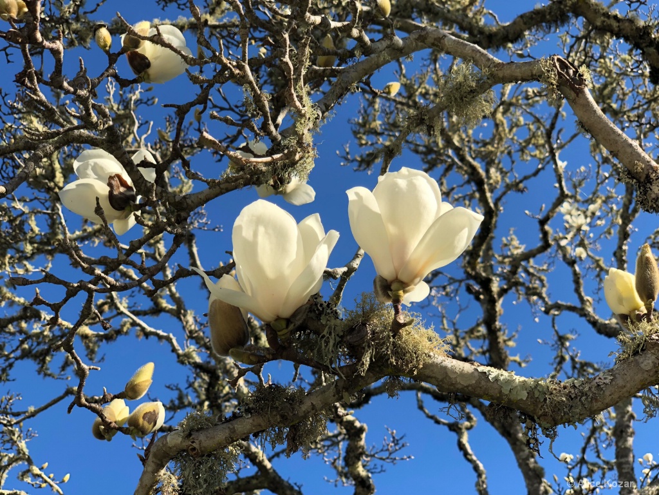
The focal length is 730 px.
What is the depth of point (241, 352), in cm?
53.7
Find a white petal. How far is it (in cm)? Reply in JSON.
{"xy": [266, 252], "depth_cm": 49.3}
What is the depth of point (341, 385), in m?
0.540
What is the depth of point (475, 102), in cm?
86.3
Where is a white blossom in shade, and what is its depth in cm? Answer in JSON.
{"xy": [274, 262], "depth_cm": 49.6}
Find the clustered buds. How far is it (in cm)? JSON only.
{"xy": [139, 416], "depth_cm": 67.9}
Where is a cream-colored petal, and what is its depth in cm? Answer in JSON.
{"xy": [406, 211], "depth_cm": 50.2}
